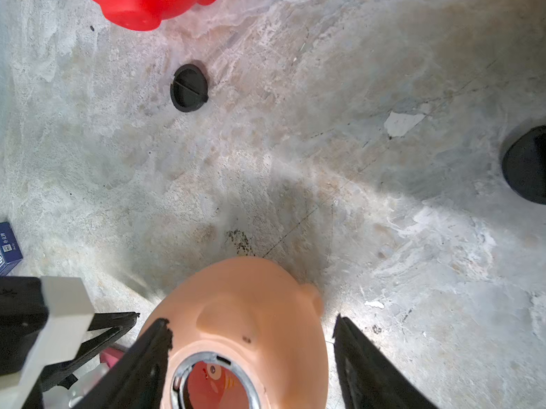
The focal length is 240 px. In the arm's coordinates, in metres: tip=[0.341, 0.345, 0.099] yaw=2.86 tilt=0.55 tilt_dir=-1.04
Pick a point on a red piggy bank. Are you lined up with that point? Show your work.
Red piggy bank: at (136, 9)
Spot straight below the gripper: (296, 257)
Error right in the picture ≈ -0.087 m
Error up in the picture ≈ 0.150 m
Picture right, in the arm's axes = (cos(yaw), sin(yaw)) = (cos(2.86), sin(2.86)) = (-0.961, 0.278)
Picture up, in the arm's axes = (-sin(yaw), cos(yaw)) = (-0.278, -0.961)
Move = error right · picture right + error up · picture up = -0.087 · (-0.961, 0.278) + 0.150 · (-0.278, -0.961) = (0.042, -0.168) m
Target = tip + move = (0.341, 0.345) + (0.042, -0.168) = (0.383, 0.177) m
Distance to move = √(0.042² + (-0.168)²) = 0.173 m
Lined up (within 0.02 m)? 0.173 ≥ 0.02, so no
